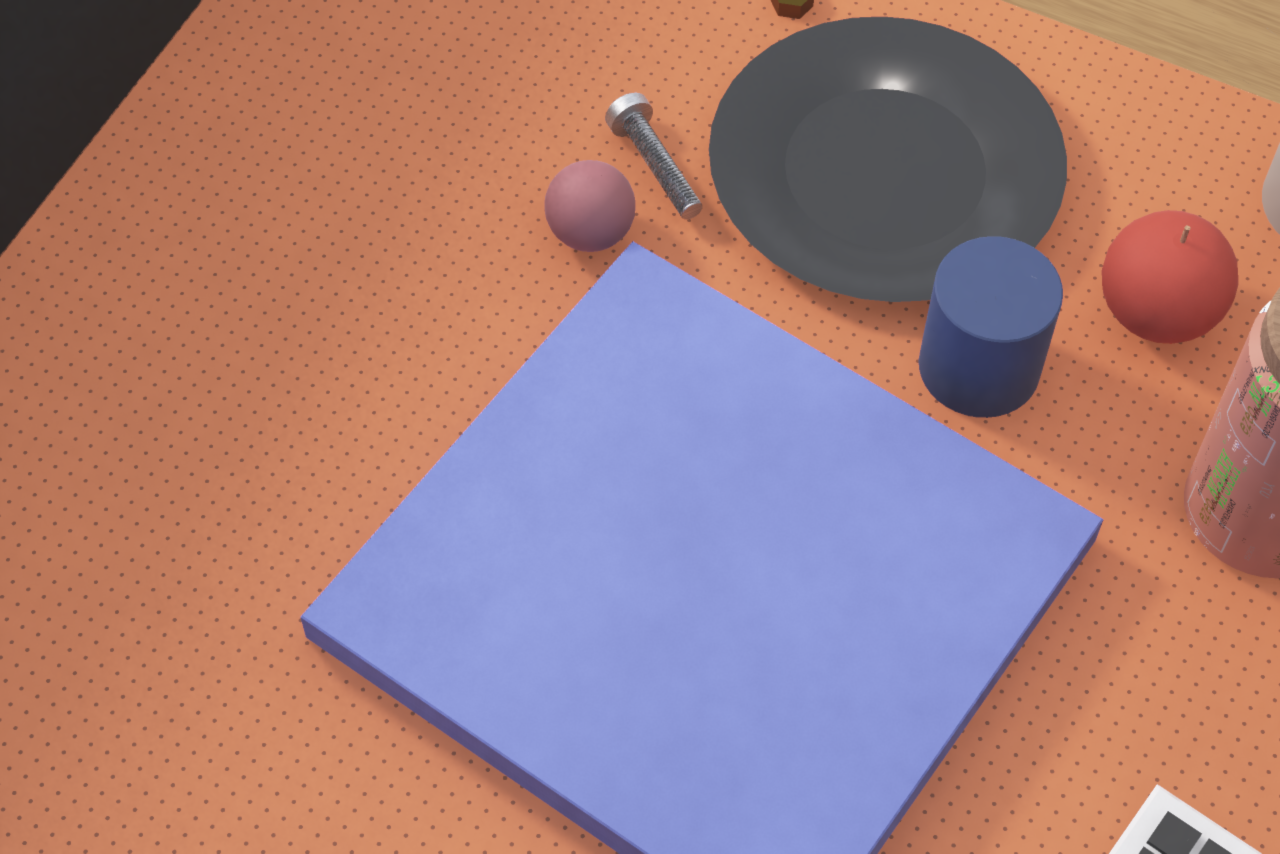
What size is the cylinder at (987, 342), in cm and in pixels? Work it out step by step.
Actual span: about 8.3 cm
Edges: (972, 416), (1009, 238)
Span in the image = sqrt((1009 - 972)^2 + (416 - 238)^2) = 182 px
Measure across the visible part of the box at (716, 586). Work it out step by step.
Actual span: about 25.2 cm
Edges: (475, 420), (950, 747)
Span in the image = sqrt((950 - 475)^2 + (747 - 420)^2) = 577 px
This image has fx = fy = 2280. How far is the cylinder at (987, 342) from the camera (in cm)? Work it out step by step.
Distance = focal length * actual span / span in the image = 2280 * 8.3 / 182 = 104.0 cm
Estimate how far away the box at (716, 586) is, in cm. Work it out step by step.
Distance = focal length * actual span / span in the image = 2280 * 25.2 / 577 = 99.6 cm
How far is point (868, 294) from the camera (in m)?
1.050
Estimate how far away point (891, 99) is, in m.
1.123
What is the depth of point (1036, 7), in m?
2.077
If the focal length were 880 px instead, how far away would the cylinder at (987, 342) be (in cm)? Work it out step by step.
Distance = focal length * actual span / span in the image = 880 * 8.3 / 182 = 40.1 cm
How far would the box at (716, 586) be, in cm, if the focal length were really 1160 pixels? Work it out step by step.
Distance = focal length * actual span / span in the image = 1160 * 25.2 / 577 = 50.7 cm
